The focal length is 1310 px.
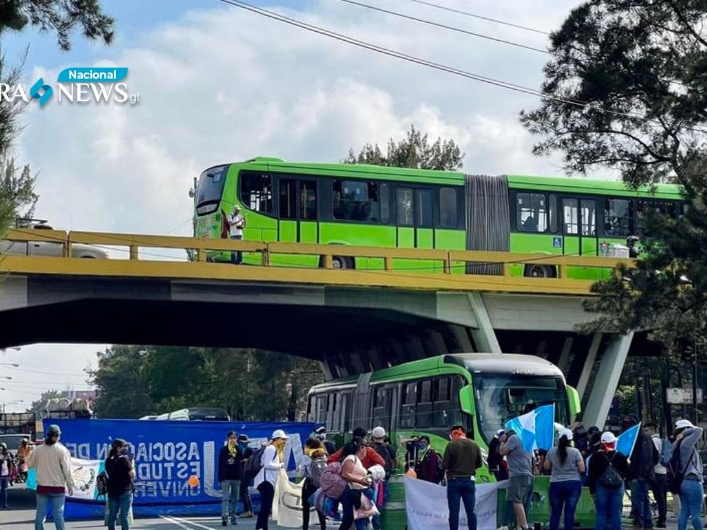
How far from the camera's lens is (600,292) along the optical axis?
31408mm

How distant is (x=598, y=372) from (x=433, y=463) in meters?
22.6

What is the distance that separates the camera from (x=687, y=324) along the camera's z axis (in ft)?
102

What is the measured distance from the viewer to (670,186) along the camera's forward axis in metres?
41.8

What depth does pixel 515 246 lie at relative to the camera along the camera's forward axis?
1615 inches

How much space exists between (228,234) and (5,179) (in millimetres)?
23369

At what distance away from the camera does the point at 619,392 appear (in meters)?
70.2

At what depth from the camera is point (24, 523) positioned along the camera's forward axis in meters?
24.4

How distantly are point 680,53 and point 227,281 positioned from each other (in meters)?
13.6

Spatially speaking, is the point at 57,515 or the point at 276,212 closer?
the point at 57,515

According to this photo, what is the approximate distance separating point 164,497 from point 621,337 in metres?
18.2

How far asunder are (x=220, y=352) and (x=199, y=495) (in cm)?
3894

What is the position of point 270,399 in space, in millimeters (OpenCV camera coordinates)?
(-4157, 6802, 66166)

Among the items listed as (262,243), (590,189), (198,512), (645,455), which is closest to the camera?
(645,455)

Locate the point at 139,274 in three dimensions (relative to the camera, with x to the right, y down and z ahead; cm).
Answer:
(-568, 25, 3484)

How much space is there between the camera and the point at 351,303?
37.9 metres

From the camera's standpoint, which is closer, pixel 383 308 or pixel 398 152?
pixel 383 308

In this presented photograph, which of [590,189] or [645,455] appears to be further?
[590,189]

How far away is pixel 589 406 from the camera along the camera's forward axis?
42675 mm

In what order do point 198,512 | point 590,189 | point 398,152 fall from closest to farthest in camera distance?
point 198,512 → point 590,189 → point 398,152

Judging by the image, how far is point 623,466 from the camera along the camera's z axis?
18664 mm

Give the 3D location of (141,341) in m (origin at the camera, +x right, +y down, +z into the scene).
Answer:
(-8.37, 3.04, 51.65)

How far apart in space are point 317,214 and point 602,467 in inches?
834
